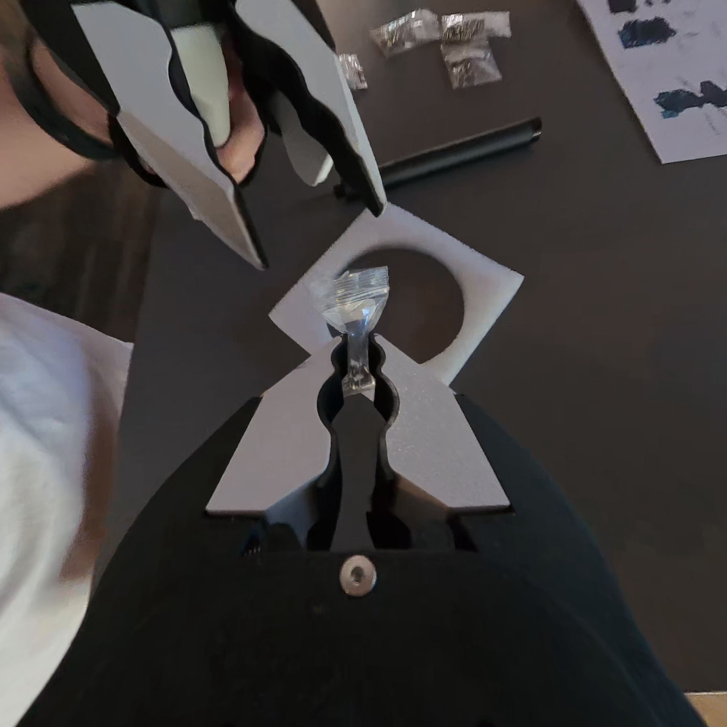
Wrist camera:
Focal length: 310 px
Input: Find the real distance, not the image one, between pixel (227, 499) and pixel (187, 136).
Output: Looks like 11.6 centimetres.
Input: camera distance: pixel (227, 499) less than pixel (639, 384)?
Output: yes
Input: From the camera's point of view, is pixel (60, 509) or pixel (264, 604) farther away?
Output: Pixel (60, 509) is the farther one.
